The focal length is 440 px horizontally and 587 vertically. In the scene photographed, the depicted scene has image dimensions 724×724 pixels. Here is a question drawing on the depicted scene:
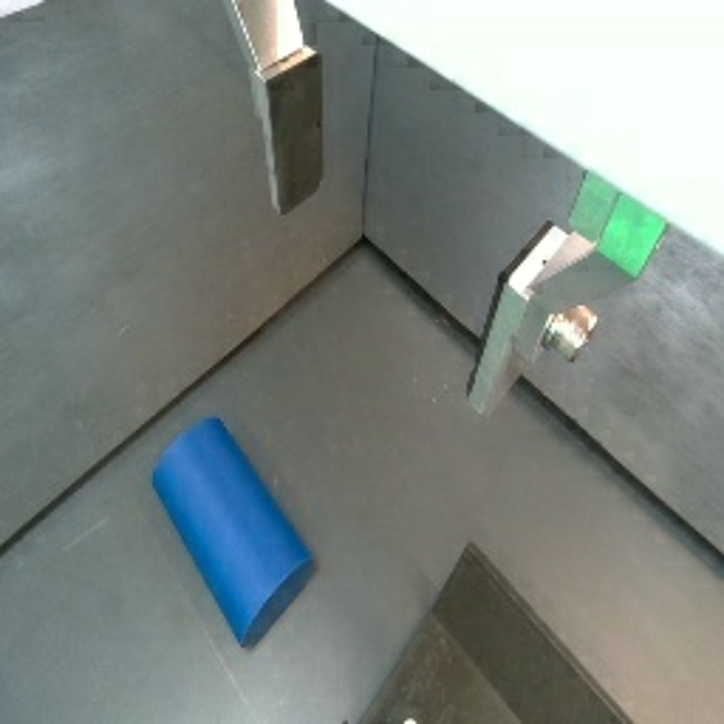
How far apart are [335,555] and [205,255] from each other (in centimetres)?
19.1

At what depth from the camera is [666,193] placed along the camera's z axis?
0.201ft

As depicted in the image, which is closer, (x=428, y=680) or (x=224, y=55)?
(x=428, y=680)

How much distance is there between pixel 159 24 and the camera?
0.31 meters

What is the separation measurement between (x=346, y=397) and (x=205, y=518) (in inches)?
4.91

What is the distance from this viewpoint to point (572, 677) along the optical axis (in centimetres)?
22.1

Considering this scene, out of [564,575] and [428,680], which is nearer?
[428,680]

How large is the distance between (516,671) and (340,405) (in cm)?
17.2

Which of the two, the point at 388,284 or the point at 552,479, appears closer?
the point at 552,479

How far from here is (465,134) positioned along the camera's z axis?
0.36 metres

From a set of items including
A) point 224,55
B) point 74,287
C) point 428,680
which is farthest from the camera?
point 224,55

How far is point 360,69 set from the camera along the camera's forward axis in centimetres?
39.6

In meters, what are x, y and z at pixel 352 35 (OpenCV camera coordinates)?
(-0.001, -0.219, 0.388)

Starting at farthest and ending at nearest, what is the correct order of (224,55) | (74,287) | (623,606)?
(224,55), (74,287), (623,606)

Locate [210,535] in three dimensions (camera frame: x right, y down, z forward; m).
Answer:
(-0.082, 0.074, 0.254)

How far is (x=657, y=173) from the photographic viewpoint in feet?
0.20

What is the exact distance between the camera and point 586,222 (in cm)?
9.8

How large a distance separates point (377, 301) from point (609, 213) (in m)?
0.29

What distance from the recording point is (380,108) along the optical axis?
1.317 ft

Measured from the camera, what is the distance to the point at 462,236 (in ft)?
1.19

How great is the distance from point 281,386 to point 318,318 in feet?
0.19

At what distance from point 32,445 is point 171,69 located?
0.704ft

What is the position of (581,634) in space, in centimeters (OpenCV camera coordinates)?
(13.6, 12.1, 26.2)
